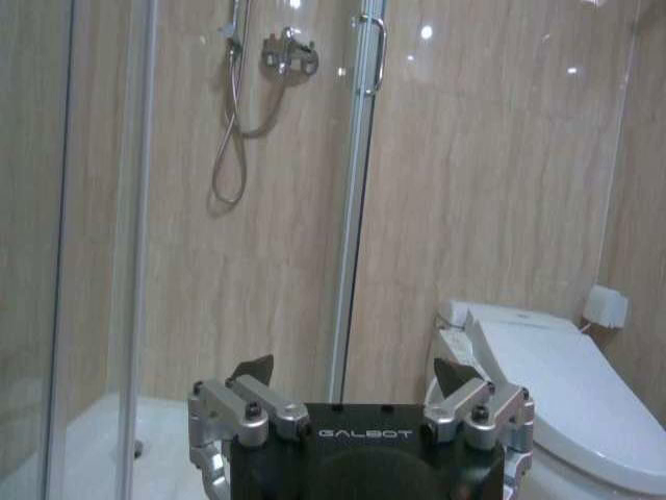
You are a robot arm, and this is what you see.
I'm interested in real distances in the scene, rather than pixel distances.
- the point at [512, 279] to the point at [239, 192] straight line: 1.1 metres
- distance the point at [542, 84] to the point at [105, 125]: 1.7 metres
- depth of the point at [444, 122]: 1.4 metres
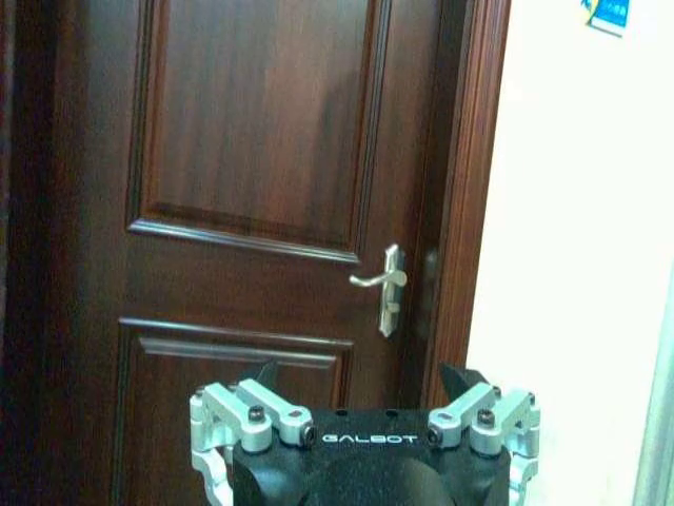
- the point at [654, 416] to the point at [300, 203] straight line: 0.9 metres
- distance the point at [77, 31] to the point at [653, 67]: 1.2 metres
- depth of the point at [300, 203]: 0.7 metres
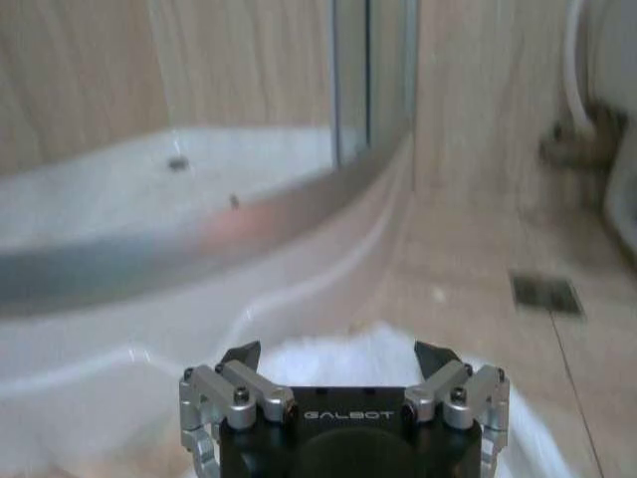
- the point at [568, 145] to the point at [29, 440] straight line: 1.1 metres
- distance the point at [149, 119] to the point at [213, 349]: 0.9 metres
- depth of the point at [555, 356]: 0.5 metres
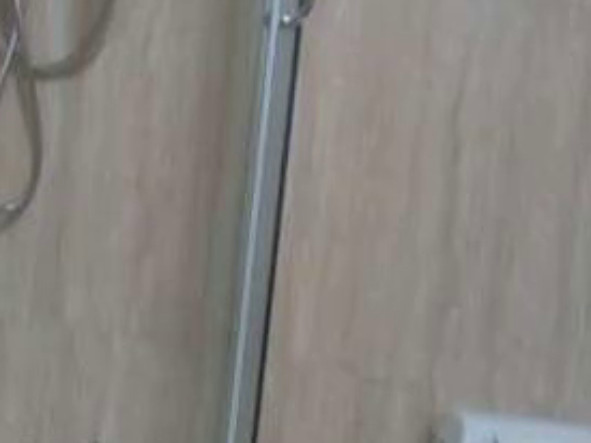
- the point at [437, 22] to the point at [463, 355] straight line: 0.5 metres
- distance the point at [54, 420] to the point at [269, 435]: 0.4 metres
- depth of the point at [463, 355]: 1.5 metres
